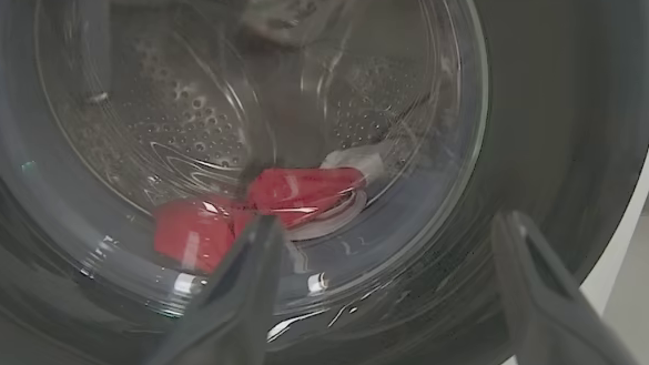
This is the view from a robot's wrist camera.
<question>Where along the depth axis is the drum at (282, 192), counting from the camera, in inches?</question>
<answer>The depth is 17.5 in.</answer>
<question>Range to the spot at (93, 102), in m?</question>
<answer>0.392 m.</answer>
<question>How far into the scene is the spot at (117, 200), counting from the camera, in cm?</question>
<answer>43.4 cm, roughly.</answer>
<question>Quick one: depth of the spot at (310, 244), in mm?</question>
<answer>The spot at (310, 244) sits about 439 mm away.</answer>
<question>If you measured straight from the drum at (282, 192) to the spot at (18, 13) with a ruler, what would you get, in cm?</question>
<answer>About 21.7 cm.</answer>
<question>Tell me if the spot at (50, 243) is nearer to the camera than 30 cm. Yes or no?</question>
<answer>no</answer>
